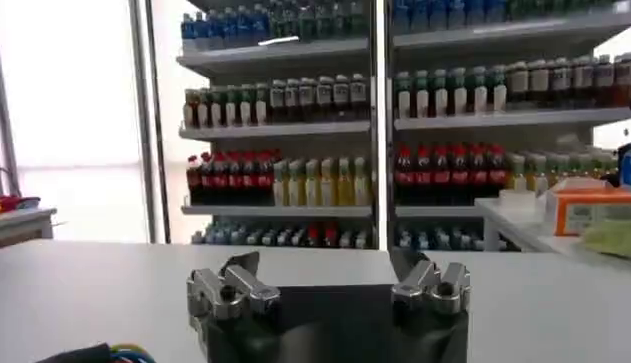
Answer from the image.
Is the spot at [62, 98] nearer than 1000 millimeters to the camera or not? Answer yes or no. No.
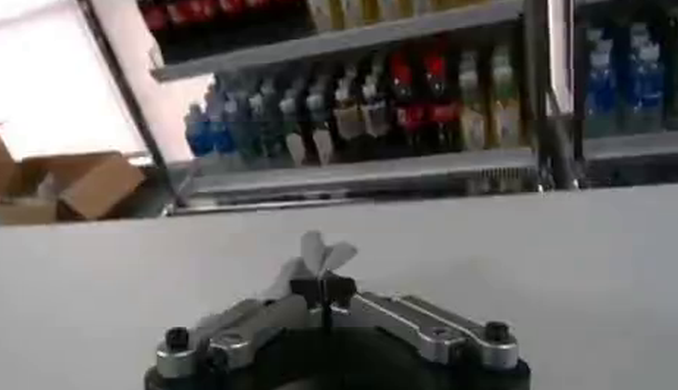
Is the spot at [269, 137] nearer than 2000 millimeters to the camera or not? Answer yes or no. Yes.
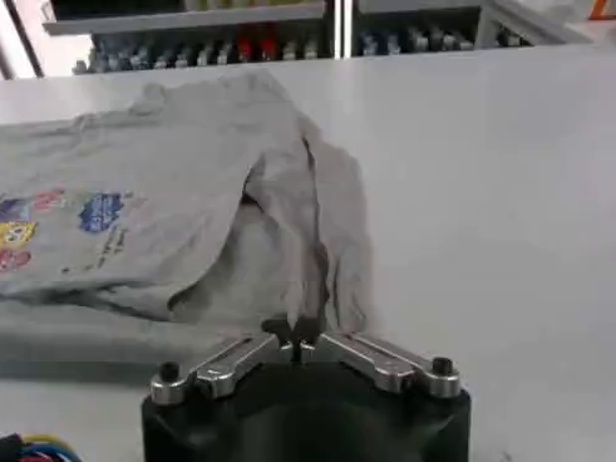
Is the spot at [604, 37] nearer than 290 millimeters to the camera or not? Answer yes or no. No.
